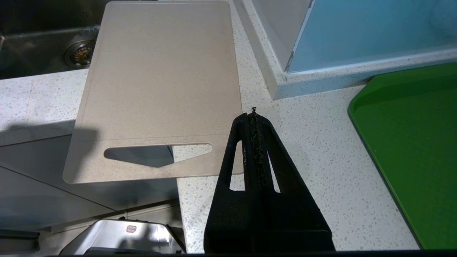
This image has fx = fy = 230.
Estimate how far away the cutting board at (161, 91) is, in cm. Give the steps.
Actual span: about 25.6 cm
Endpoints: (83, 93), (239, 90)
Span in the image = sqrt((239 - 83)^2 + (93 - 90)^2) = 156 px
Distance = focal length * actual span / span in the image = 230 * 25.6 / 156 = 37.7 cm
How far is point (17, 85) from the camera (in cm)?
37.4
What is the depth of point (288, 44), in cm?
31.7
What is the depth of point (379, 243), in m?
0.292
